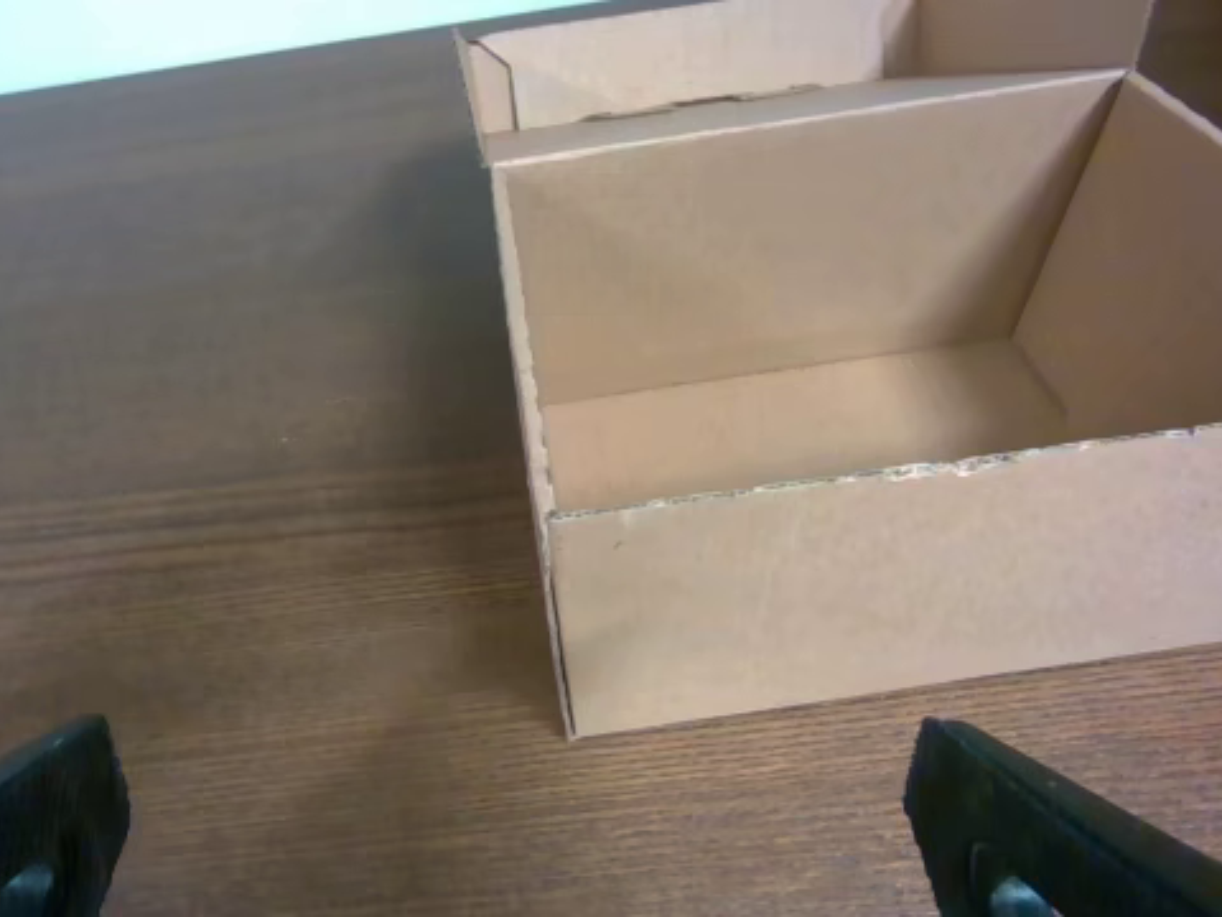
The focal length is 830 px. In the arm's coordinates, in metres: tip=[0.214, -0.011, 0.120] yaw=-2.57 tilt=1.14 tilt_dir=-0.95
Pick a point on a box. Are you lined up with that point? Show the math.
Box: at (927, 294)
Where the gripper would land if it went straight down: below the image
Offset right in the image ≈ 0.133 m
Offset up in the image ≈ 0.201 m
Image right, in the arm's axes = (cos(yaw), sin(yaw)) = (cos(-2.57), sin(-2.57)) = (-0.841, -0.541)
Image up, in the arm's axes = (-sin(yaw), cos(yaw)) = (0.541, -0.841)
Move = offset right × image right + offset up × image up = 0.133 × (-0.841, -0.541) + 0.201 × (0.541, -0.841) = (-0.003, -0.241) m
Goal = tip + move = (0.214, -0.011) + (-0.003, -0.241) = (0.211, -0.252) m
Length of the move = √((-0.003)² + (-0.241)²) = 0.241 m
Lined up (within 0.02 m)? 0.241 ≥ 0.02, so no
